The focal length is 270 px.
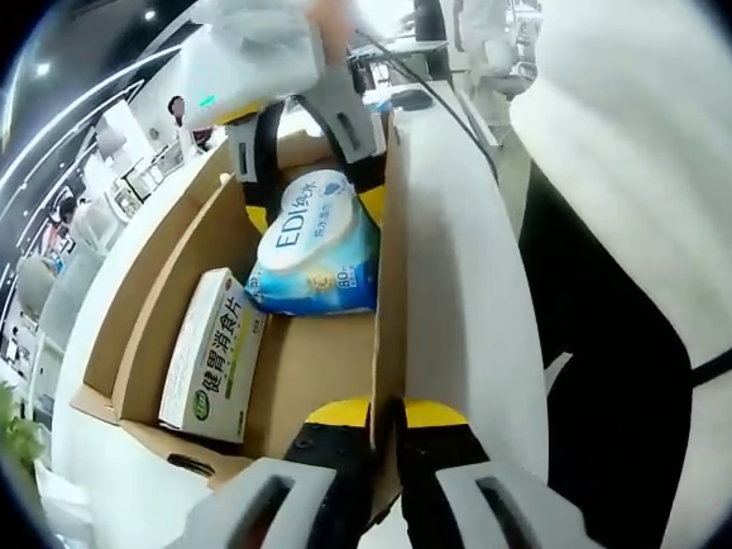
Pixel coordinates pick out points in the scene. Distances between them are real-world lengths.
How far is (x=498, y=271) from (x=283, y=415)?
196 millimetres

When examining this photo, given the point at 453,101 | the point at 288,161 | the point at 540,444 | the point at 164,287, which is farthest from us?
the point at 453,101

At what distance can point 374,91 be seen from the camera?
2.024 feet

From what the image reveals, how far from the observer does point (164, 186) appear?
0.77 meters

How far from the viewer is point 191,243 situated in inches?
6.96

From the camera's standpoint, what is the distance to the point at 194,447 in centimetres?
10.2

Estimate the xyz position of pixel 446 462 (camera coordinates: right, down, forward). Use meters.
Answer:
(0.021, 0.051, 0.057)

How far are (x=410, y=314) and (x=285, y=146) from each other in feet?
0.71

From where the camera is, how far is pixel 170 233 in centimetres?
28.7

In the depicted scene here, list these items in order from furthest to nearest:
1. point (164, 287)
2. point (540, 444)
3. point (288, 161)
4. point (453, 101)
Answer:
1. point (453, 101)
2. point (288, 161)
3. point (164, 287)
4. point (540, 444)

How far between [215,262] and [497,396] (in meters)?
0.23

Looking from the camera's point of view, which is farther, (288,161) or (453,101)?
(453,101)

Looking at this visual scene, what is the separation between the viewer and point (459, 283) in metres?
0.20

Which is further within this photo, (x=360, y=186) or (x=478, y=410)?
(x=360, y=186)

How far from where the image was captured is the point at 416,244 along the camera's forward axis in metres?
0.23

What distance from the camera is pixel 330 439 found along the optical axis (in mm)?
72

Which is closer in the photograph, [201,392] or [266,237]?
[201,392]

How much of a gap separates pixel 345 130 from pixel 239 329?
15.7cm

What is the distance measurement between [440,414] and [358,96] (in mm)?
173

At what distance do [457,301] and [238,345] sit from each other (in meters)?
0.17

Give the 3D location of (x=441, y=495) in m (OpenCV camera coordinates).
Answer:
(0.017, 0.051, 0.044)

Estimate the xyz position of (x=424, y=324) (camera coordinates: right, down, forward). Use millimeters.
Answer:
(42, 36, 187)

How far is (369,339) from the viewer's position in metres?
0.19
